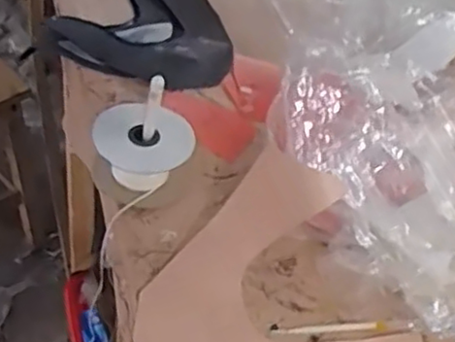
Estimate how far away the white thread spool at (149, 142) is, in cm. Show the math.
Edge pixels: (154, 76), (154, 208)
Actual size ≈ 11.9 cm
Size in the image = 208 - 76 = 132 px
Focal length ≈ 670 px
Depth = focal length · actual size / size in the image = 670 · 11.9 / 132 = 60.4 cm
